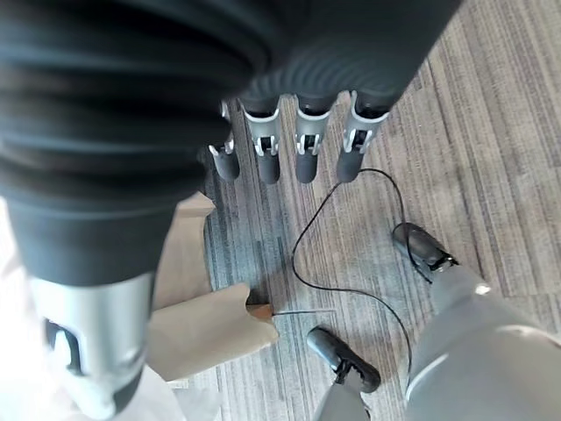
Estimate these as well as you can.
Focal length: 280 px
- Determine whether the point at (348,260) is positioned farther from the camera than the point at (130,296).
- yep
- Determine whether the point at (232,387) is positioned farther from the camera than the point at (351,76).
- yep
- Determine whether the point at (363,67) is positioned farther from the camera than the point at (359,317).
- nope
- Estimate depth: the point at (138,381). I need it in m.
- 0.086 metres
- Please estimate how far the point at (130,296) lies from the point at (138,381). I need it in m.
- 0.036 metres
